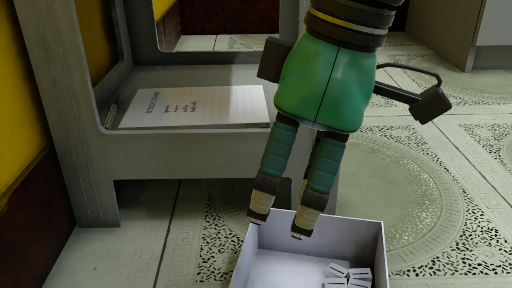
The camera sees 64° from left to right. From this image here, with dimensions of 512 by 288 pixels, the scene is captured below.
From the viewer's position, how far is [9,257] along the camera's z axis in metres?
0.417

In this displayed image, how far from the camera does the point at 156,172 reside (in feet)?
1.736

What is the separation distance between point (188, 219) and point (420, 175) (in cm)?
38.7

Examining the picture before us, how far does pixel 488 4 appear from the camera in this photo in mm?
1016

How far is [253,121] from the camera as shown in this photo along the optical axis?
57.2 centimetres

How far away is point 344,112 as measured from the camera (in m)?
0.275

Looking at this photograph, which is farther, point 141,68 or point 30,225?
point 141,68

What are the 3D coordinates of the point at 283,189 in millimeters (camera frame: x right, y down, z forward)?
(44, 72, 649)

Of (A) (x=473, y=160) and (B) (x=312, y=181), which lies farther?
(A) (x=473, y=160)

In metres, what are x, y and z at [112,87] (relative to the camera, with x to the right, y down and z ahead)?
(-0.248, -0.098, 0.704)

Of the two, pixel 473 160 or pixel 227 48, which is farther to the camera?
pixel 227 48

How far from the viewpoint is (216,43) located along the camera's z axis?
1428 millimetres

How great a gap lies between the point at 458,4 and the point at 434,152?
619 mm

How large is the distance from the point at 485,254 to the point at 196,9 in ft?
4.148

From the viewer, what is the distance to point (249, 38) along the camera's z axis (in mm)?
1483

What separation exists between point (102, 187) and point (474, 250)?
0.491m

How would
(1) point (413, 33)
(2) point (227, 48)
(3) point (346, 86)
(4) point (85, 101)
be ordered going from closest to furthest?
(3) point (346, 86), (4) point (85, 101), (2) point (227, 48), (1) point (413, 33)

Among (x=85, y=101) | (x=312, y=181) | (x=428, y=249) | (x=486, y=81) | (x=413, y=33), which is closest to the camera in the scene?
(x=312, y=181)

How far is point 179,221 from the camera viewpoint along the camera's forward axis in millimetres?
583

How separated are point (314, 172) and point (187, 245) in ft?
0.993

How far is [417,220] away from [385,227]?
0.051 metres

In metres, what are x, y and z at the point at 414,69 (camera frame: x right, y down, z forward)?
(0.114, -0.054, 0.294)

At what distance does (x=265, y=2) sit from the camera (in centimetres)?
148.2
